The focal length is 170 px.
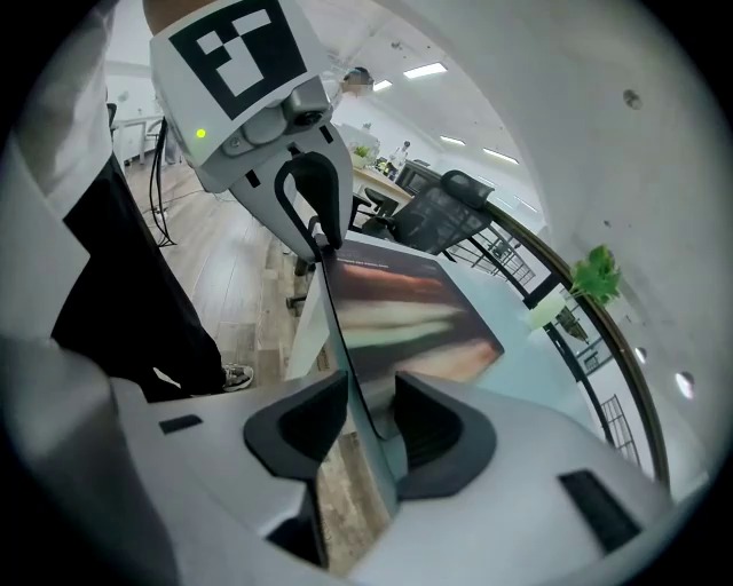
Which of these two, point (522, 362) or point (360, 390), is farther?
point (522, 362)

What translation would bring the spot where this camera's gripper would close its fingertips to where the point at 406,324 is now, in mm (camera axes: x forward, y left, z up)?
(46, -38, 20)

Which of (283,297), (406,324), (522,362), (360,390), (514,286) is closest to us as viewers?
(360,390)

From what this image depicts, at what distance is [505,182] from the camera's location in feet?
11.954

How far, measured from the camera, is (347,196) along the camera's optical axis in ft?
0.476

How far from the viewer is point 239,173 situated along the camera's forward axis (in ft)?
0.264

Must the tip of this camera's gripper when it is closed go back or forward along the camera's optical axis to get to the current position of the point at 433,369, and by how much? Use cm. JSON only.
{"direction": "forward", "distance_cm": 2.5}

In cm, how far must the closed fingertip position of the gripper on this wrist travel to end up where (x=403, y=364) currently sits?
3.7

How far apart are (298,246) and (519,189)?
580.8cm

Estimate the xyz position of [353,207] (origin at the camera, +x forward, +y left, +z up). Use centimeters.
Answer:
(93.6, 10.7, 46.5)

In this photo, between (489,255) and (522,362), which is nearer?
(522,362)

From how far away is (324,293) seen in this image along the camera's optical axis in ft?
0.464

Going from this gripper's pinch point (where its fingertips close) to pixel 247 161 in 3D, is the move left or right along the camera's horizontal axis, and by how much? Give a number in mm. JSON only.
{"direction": "left", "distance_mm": 71}

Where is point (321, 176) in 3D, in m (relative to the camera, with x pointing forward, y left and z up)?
(0.129, 0.043, 0.095)

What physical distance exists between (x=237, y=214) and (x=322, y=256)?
1.778m

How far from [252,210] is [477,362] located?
248 millimetres

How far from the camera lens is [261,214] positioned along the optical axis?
0.106 m

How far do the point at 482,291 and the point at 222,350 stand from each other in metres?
1.044

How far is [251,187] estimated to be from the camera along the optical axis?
91mm

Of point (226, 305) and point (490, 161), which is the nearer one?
point (226, 305)

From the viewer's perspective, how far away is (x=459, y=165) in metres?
4.545

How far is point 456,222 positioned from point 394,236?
1.140 ft

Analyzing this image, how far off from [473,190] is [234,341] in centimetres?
145.0

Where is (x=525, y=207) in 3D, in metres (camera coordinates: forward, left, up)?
(3.444, -4.075, 2.153)

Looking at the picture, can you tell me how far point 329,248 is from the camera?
177 millimetres

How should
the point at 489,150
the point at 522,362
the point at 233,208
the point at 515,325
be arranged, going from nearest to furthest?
1. the point at 522,362
2. the point at 515,325
3. the point at 233,208
4. the point at 489,150

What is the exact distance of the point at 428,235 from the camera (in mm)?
866
